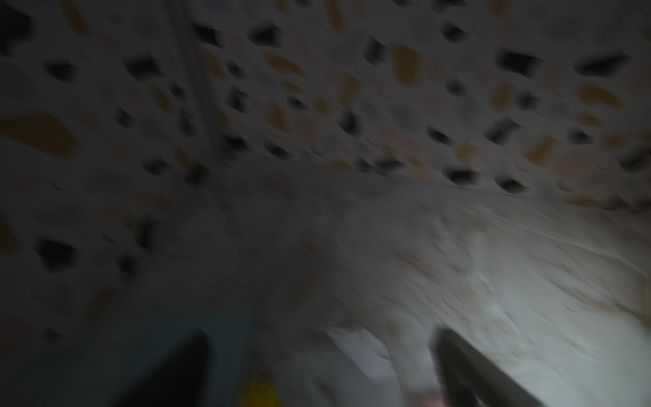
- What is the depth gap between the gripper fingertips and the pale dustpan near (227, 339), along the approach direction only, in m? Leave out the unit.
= 0.117
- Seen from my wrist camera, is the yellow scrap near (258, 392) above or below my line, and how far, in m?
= 0.157 down
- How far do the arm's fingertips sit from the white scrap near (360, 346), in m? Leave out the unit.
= 0.185
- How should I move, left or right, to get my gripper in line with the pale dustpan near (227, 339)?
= left
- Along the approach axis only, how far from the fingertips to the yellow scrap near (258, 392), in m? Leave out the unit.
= 0.066
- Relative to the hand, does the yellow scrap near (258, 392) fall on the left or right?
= left
